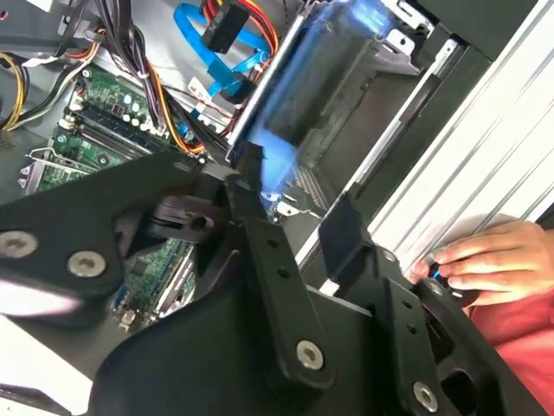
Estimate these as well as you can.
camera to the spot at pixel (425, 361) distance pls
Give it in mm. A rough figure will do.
75

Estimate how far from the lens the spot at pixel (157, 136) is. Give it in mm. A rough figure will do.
339

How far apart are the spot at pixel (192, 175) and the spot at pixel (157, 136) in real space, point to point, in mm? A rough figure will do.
259

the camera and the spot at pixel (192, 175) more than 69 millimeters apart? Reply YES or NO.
YES

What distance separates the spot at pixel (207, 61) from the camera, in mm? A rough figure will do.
171

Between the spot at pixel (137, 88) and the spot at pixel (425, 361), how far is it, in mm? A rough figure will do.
340

